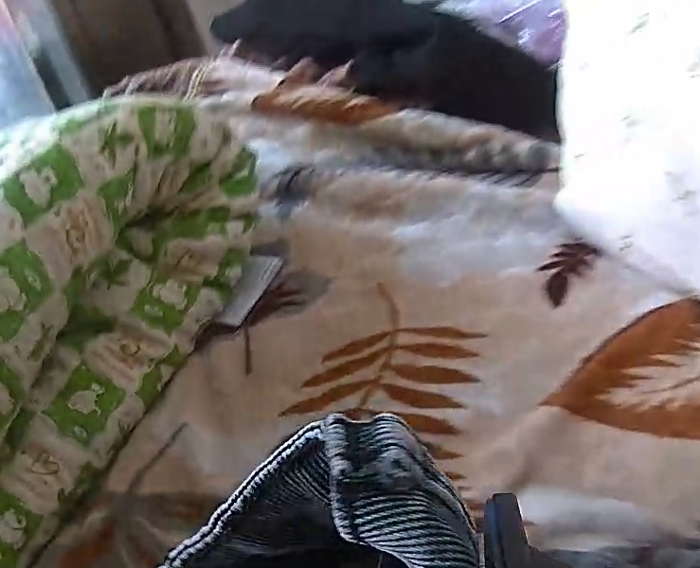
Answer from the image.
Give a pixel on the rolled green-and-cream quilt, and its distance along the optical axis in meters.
(8, 374), 0.265 m
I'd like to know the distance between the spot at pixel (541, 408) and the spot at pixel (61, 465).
0.273 m
